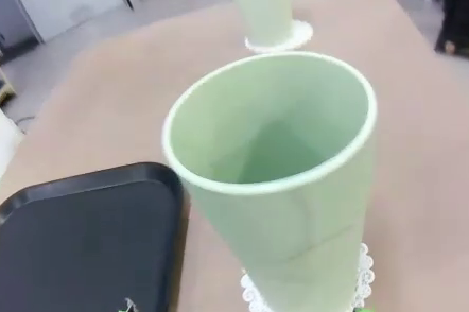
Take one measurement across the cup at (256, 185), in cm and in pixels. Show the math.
Physical size ≈ 7.1 cm
Endpoints: (182, 181), (368, 193)
Size in the image = √((368 − 182)² + (193 − 181)²) = 186 px
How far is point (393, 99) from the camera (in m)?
0.36
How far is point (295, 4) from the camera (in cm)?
55.6
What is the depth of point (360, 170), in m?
0.13
